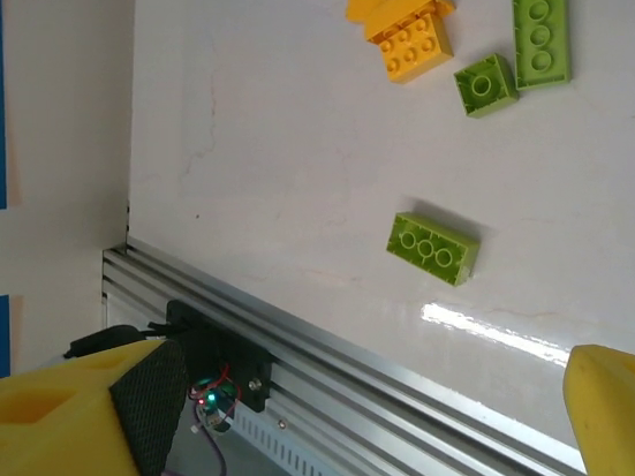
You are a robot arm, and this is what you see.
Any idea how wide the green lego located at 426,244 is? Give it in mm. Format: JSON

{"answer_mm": 36}

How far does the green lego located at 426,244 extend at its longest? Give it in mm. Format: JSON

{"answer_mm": 67}

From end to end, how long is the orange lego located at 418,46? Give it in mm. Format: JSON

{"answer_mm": 49}

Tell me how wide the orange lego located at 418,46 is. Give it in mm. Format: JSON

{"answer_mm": 35}

